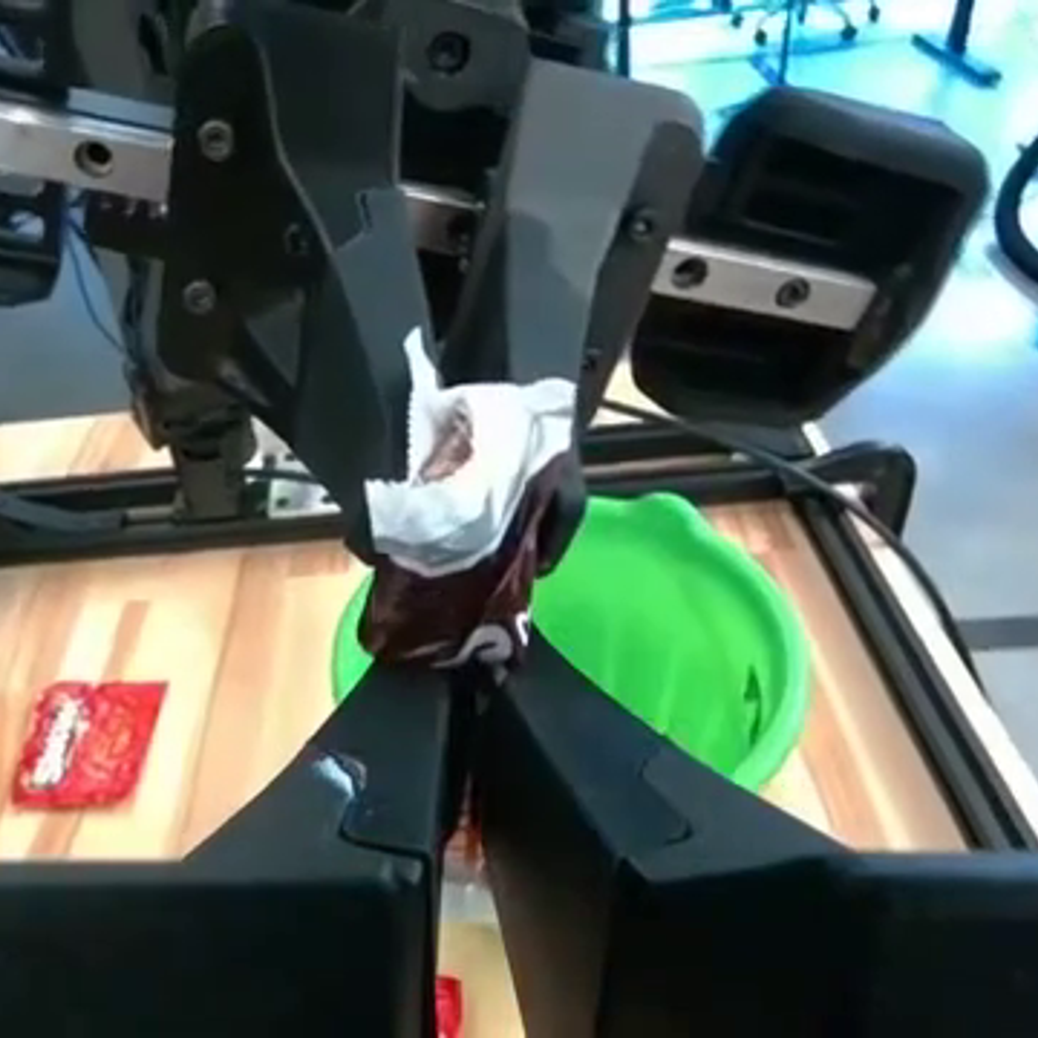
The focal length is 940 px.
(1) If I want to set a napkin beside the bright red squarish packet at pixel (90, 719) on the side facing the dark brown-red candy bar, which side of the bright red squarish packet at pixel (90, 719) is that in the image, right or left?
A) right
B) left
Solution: A) right
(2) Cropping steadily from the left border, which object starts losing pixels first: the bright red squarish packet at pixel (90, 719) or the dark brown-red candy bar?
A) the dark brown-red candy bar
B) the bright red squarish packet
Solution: B) the bright red squarish packet
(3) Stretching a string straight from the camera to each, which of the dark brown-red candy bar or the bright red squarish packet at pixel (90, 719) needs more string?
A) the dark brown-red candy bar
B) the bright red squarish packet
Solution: B) the bright red squarish packet
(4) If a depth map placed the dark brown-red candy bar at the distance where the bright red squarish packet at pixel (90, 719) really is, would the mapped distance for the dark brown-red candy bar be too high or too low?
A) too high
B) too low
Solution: A) too high
